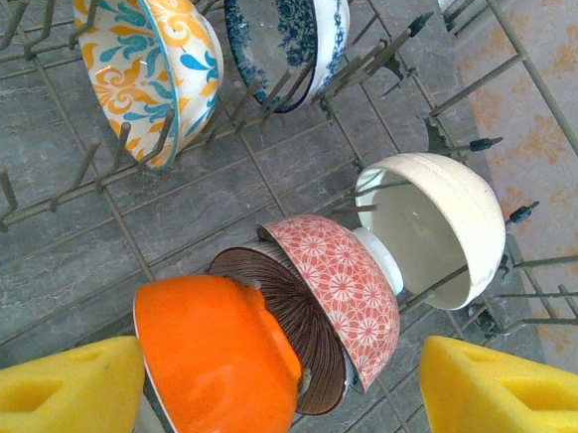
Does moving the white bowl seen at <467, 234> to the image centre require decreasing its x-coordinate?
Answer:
yes
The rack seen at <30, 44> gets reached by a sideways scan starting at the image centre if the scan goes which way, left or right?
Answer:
left
